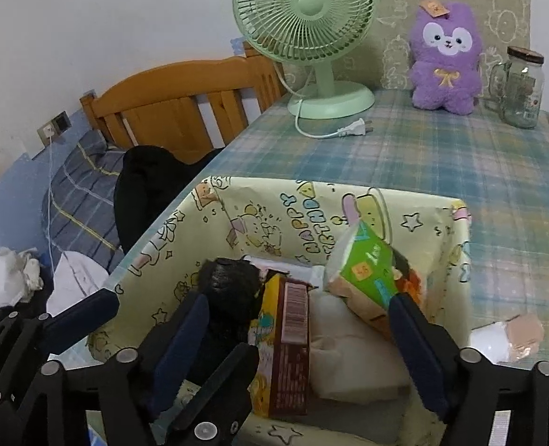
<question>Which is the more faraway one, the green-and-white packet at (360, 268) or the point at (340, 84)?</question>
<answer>The point at (340, 84).</answer>
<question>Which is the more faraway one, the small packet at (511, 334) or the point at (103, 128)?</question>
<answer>The point at (103, 128).</answer>
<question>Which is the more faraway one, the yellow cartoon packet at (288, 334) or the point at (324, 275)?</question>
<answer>The point at (324, 275).</answer>
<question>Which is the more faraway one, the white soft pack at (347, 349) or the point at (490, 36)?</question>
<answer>The point at (490, 36).</answer>
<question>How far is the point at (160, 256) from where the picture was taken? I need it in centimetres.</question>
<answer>About 19.1 centimetres.</answer>
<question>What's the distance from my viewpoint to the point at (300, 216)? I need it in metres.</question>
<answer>About 0.208 metres.</answer>
